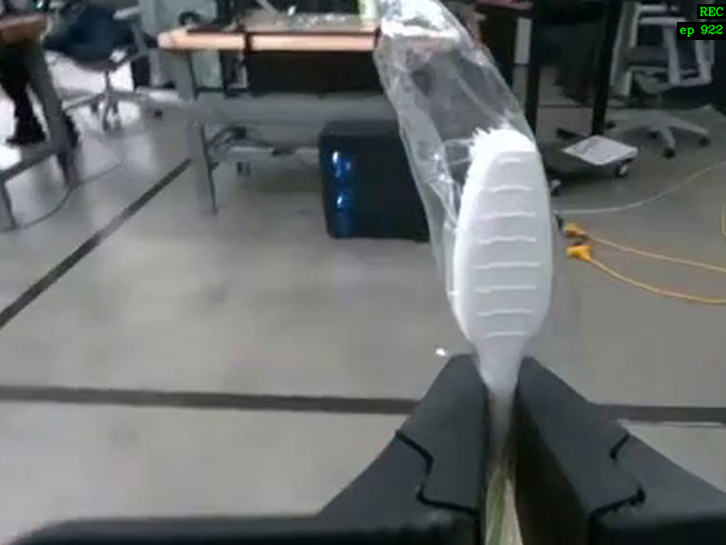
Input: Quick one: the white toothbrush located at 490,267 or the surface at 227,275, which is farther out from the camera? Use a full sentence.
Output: Of the surface at 227,275 and the white toothbrush located at 490,267, the one sitting further away is the surface at 227,275.
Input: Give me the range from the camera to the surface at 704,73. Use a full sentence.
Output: Relative to the camera, the surface at 704,73 sits at a depth of 3.37 metres.
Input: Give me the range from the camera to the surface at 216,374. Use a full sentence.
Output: The surface at 216,374 appears at a camera distance of 2.01 metres.
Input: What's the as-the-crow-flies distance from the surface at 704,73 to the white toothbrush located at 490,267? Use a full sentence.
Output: The distance from the surface at 704,73 to the white toothbrush located at 490,267 is 4.00 metres.
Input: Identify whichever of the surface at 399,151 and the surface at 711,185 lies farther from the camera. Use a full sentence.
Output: For the surface at 399,151 versus the surface at 711,185, the deeper object is the surface at 711,185.
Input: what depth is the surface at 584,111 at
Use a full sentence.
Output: Relative to the camera, the surface at 584,111 sits at a depth of 4.04 metres.
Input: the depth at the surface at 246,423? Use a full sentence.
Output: The surface at 246,423 lies at roughly 1.79 metres from the camera.
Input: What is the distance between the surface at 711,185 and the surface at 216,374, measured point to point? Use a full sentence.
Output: Between the surface at 711,185 and the surface at 216,374, the distance is 2.69 metres.
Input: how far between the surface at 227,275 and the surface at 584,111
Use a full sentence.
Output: The segment joining the surface at 227,275 and the surface at 584,111 has a length of 2.74 metres.
